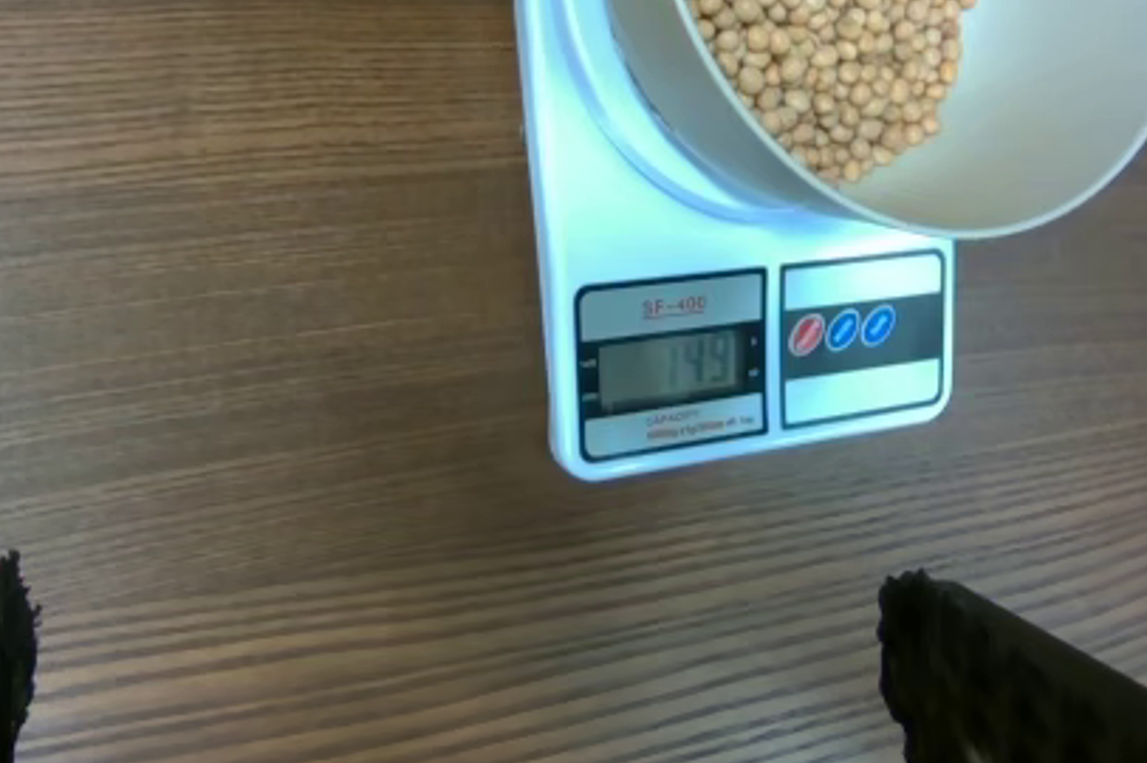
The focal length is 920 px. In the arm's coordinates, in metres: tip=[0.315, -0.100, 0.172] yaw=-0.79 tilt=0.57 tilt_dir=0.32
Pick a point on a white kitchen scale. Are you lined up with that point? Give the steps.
White kitchen scale: at (744, 315)
Going straight down, the gripper lands at: (305, 433)
Error right in the picture ≈ 0.135 m
Error up in the picture ≈ 0.037 m
Picture right, in the arm's axes = (cos(yaw), sin(yaw)) = (cos(-0.79), sin(-0.79)) = (0.704, -0.710)
Picture up, in the arm's axes = (-sin(yaw), cos(yaw)) = (0.710, 0.704)
Move = error right · picture right + error up · picture up = 0.135 · (0.704, -0.710) + 0.037 · (0.710, 0.704) = (0.121, -0.070) m
Goal = tip + move = (0.315, -0.100) + (0.121, -0.070) = (0.436, -0.170) m
Distance to move = √(0.121² + (-0.070)²) = 0.140 m
Lined up (within 0.02 m)? 0.140 ≥ 0.02, so no
